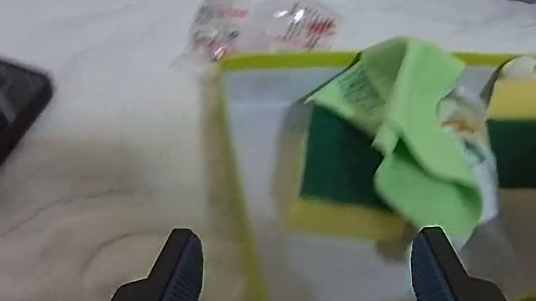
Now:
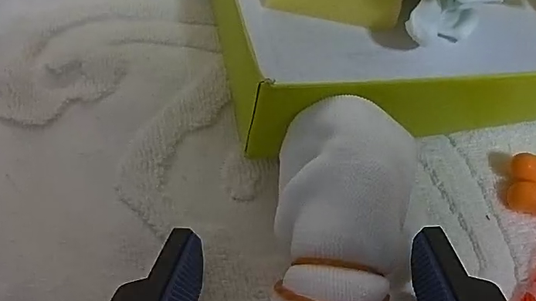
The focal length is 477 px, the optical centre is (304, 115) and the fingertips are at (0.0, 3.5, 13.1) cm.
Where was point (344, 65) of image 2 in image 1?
[353, 285]
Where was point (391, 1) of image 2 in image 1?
[396, 224]
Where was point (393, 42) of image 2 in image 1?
[397, 253]
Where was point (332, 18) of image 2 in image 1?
[343, 236]
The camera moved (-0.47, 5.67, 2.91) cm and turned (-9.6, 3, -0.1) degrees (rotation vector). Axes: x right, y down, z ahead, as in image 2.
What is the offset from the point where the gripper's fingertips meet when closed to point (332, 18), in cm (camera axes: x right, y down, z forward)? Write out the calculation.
In image 1: (343, 236)
Lens distortion: small
Corrected for the turn = (343, 236) rotated by (9.6, -3, 0.1) degrees = (317, 153)
Disparity in y = 153 - 18 = 135 px
Pixels from centre = 153 - 115 = 38 px
Depth = (focal length * move down - pixels from centre * move ahead) / disparity = (477 * 5.67 - 38 * 2.91) / 135 = (2704.59 - 110.58) / 135 = 2594.01 / 135 = 19.2 cm
Right of the camera = (x - centre x) * depth / focal length = (332 - 304) * 19.2 / 477 = 1.1 cm
Down from the camera = (y - centre y) * depth / focal length = (18 - 115) * 19.2 / 477 = -3.9 cm
Offset = (right, down, depth) - fingertips = (1.1, -3.9, 19.2) - (0.0, 3.5, 13.1) = (1.1, -7.4, 6.1) cm
Would the fingertips close on that exact spot? no
